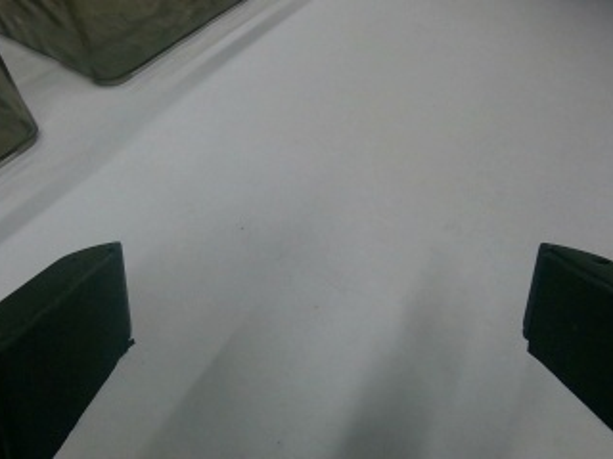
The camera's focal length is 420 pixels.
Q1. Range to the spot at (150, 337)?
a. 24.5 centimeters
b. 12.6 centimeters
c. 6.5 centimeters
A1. b.

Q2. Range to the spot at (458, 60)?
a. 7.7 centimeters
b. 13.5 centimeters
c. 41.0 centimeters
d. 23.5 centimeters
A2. d.

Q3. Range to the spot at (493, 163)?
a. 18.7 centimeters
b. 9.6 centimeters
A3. a.

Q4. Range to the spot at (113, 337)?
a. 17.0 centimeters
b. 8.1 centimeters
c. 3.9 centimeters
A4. b.

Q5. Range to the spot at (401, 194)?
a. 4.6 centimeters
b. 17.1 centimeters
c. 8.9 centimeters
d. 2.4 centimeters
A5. b.

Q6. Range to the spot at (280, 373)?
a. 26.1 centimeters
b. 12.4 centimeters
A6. b.

